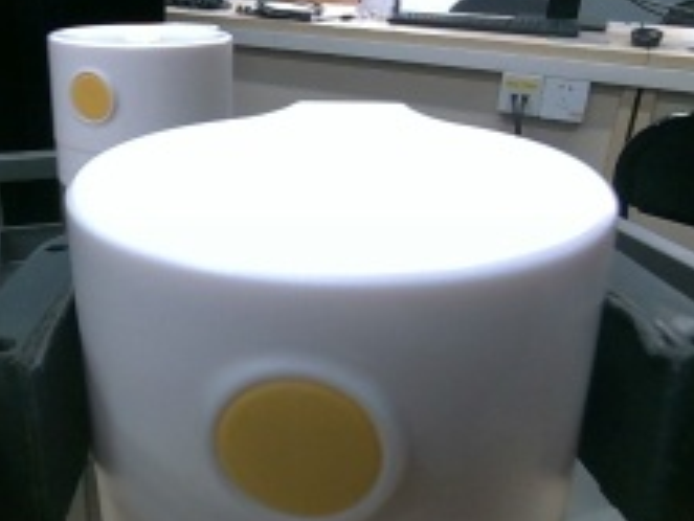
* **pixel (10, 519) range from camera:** 71 mm
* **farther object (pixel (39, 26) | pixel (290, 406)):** pixel (39, 26)
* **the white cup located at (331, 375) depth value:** 60 mm
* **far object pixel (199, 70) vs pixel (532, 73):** pixel (532, 73)
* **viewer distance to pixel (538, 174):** 82 mm
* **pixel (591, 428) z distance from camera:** 88 mm
